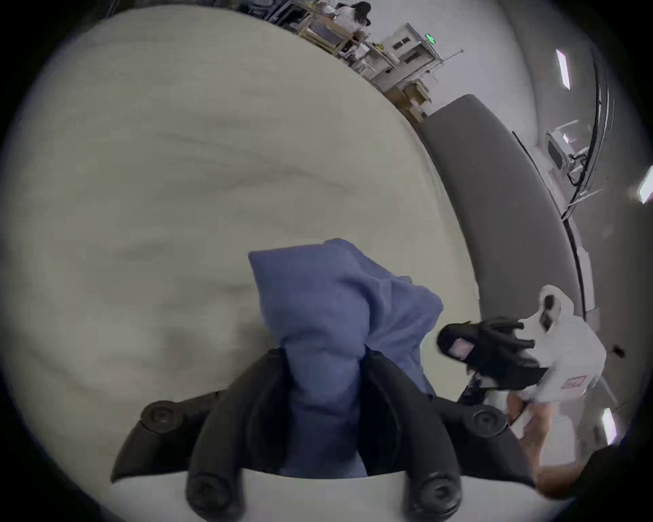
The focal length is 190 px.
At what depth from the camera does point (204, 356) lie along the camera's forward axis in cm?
10.2

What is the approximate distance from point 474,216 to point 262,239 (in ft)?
3.10

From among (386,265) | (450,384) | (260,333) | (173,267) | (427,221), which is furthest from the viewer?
(427,221)

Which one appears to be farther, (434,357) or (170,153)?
(434,357)

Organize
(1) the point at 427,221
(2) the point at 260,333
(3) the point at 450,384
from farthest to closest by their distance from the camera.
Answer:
(1) the point at 427,221
(3) the point at 450,384
(2) the point at 260,333

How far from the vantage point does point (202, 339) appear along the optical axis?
0.10 meters

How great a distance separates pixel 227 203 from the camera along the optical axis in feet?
0.47

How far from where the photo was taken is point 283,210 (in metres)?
0.18

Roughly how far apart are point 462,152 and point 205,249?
3.835ft

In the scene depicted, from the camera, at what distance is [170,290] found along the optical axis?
0.331 ft

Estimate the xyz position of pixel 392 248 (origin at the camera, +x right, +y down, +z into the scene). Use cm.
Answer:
(9.9, -2.0, 28.1)

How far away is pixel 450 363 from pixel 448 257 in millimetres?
285

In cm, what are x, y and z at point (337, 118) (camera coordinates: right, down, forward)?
(2.1, -28.3, 31.4)

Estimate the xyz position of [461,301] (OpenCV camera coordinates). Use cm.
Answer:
(38.8, 11.4, 46.6)

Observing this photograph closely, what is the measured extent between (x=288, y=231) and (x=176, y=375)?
0.15 meters

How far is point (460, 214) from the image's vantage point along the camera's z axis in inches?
30.49

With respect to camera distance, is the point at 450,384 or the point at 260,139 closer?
the point at 260,139

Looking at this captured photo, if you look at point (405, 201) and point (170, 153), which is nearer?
point (170, 153)

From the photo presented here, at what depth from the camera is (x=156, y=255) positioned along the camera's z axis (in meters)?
0.10

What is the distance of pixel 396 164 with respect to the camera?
1.408 feet

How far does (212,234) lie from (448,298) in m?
0.47

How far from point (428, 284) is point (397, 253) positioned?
0.372ft

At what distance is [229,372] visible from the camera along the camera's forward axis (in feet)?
0.36
